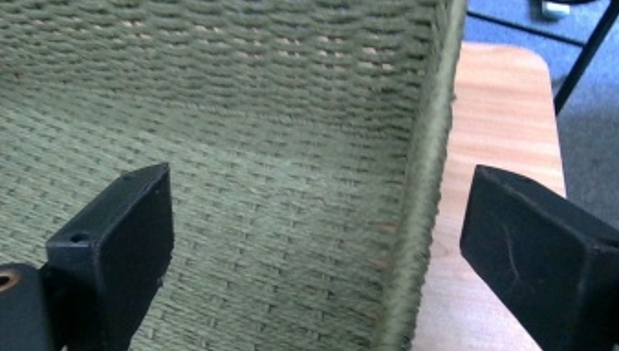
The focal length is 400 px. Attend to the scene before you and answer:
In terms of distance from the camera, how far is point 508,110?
0.934 feet

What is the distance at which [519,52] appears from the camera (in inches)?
12.60

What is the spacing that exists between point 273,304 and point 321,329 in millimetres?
28

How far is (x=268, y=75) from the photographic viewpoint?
25.3cm

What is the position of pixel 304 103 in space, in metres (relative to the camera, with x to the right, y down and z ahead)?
(-0.004, -0.048, 0.265)

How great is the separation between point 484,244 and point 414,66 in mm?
146

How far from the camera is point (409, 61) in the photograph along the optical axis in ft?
0.716

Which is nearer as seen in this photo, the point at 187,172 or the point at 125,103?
the point at 187,172

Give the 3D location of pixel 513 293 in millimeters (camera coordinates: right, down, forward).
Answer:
(42, 24, 85)

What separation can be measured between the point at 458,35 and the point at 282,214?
13.6 cm

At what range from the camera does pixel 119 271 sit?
7.0cm

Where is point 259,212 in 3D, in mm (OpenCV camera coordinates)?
(-31, 23, 240)

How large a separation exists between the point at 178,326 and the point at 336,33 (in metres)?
0.177

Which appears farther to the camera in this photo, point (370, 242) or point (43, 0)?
point (43, 0)

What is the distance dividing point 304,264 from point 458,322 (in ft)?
0.266

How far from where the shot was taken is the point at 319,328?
0.198m

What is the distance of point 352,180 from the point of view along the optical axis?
0.813ft

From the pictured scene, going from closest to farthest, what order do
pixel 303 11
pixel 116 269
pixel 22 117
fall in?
1. pixel 116 269
2. pixel 303 11
3. pixel 22 117

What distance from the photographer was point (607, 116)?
1113 mm

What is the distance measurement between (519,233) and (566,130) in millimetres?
1194

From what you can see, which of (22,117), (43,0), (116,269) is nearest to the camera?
(116,269)

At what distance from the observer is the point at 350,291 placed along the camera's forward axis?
0.207 m
